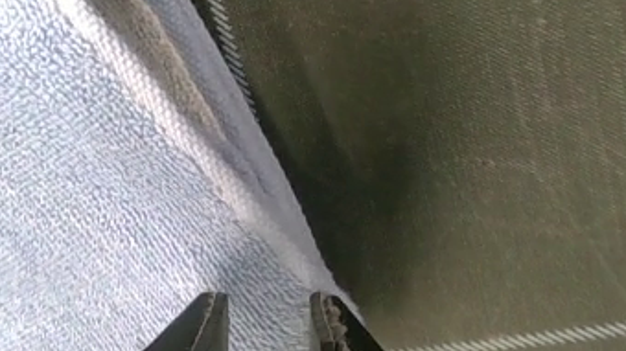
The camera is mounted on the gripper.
**How far forward, along the gripper's axis, is the cloth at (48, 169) from the tips of the jaws?**
0.027 meters

**What lateral correction lines the TCP up with the cloth?**
0.047 meters left

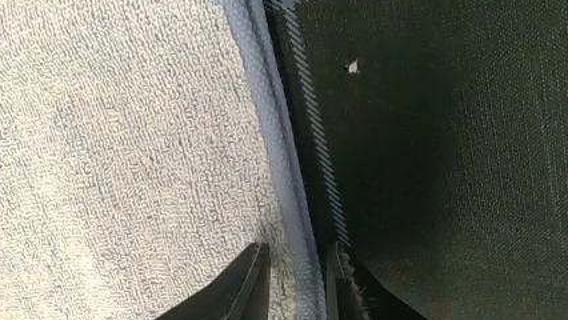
**How far forward, along the gripper's axis, is the cloth at (86, 144) from the tips of the jaws?**
0.037 meters

**What lateral correction lines the TCP up with the cloth at (86, 144)?**
0.068 meters left

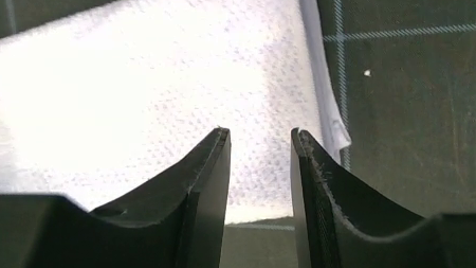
**How far forward, along the gripper's axis, is the white towel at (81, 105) from the tips of the jaws?**
0.066 meters

**What lateral correction lines the TCP up with the white towel?**
0.105 meters left

